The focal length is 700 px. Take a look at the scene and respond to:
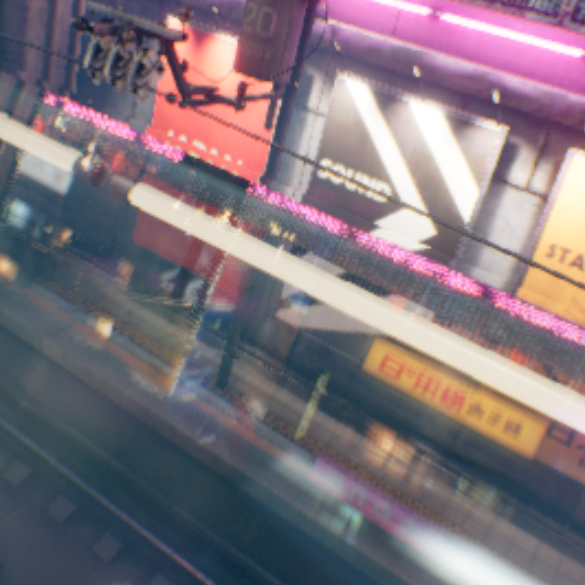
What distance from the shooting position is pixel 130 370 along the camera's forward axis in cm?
1237

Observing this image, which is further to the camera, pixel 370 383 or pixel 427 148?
pixel 370 383

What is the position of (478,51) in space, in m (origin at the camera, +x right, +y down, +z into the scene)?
(2.76, -3.63, 10.29)

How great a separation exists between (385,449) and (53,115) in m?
10.5

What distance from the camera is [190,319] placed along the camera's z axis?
561 inches

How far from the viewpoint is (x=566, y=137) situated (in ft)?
31.8

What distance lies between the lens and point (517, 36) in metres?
9.75

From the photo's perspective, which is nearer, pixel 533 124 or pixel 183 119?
pixel 533 124

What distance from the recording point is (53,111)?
7.96 feet

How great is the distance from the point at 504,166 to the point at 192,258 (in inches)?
230

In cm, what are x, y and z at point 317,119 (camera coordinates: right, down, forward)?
(42, -295, 1164)

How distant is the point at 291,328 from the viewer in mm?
13147

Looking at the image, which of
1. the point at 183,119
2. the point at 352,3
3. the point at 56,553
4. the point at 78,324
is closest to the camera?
the point at 56,553

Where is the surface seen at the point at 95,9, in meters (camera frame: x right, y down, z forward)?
(-2.11, -3.05, 7.26)

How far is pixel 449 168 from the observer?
1002cm

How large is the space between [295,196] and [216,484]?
9699 millimetres

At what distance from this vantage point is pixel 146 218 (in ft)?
44.0

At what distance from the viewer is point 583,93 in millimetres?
9730

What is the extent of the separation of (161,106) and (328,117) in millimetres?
3441

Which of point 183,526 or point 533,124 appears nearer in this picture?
point 533,124

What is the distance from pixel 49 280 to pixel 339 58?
24.5 ft

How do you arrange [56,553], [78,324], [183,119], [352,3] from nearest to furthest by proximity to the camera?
[56,553]
[352,3]
[183,119]
[78,324]

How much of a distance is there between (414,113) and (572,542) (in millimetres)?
7000
